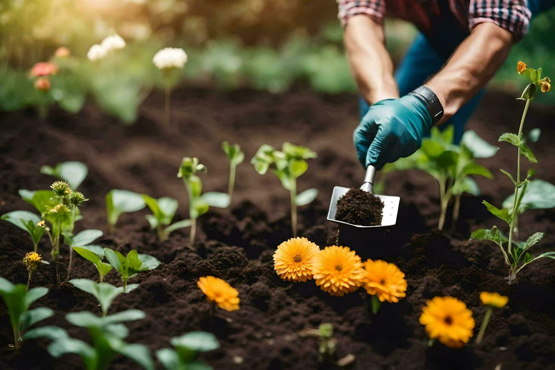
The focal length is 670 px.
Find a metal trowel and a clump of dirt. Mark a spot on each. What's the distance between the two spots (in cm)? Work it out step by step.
Metal trowel: pixel (369, 188), depth ~ 92.5 cm
Clump of dirt: pixel (359, 208), depth ~ 89.1 cm
Gap in the image plane ~ 3.1 cm
Depth gap = 92.5 - 89.1 = 3.4 cm
Distance = sqrt(gap in the image plane**2 + depth gap**2) = sqrt(3.1**2 + 3.4**2) = 4.6 cm
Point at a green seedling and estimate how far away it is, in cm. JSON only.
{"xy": [449, 166], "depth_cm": 104.6}
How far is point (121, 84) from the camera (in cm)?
143.8
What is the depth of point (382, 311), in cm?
82.6
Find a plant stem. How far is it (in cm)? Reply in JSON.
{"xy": [515, 188], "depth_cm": 86.1}
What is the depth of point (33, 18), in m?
1.301
